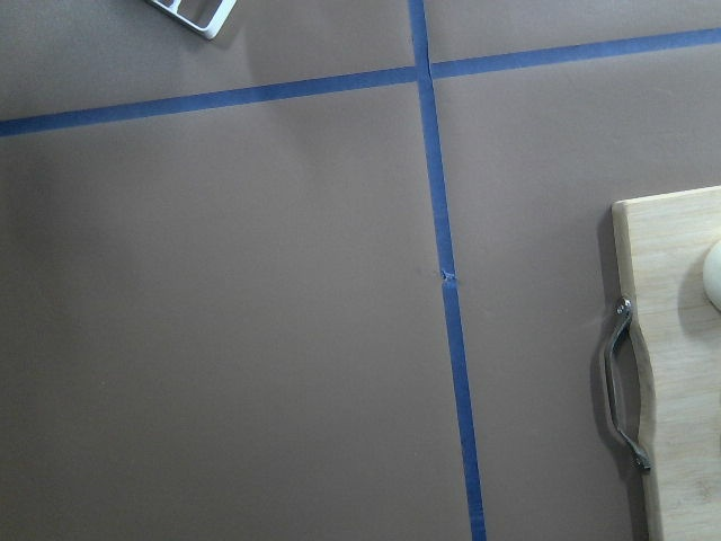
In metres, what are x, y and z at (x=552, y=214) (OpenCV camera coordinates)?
(0.124, -0.038, 0.340)

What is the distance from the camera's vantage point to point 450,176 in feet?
1.112

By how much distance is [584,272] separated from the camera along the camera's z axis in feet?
1.123

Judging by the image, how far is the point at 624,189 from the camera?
13.37 inches

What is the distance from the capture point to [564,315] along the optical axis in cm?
34.4

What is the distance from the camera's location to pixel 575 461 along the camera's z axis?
1.144 feet

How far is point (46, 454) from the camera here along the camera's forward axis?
0.347 m

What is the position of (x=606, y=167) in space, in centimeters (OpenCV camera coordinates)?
(15.9, -6.9, 33.9)

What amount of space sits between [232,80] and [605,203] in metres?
0.253

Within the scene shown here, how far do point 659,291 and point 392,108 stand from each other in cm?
20.4

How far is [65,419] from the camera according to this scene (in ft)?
1.134

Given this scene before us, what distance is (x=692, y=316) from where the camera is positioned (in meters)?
0.328

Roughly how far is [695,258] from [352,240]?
21.6cm

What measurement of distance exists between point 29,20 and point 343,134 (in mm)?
212

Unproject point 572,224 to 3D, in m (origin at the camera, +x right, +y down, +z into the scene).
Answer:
(0.138, -0.032, 0.341)

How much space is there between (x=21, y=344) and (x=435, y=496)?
0.291 m

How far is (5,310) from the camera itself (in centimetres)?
34.2

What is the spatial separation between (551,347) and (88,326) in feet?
0.997
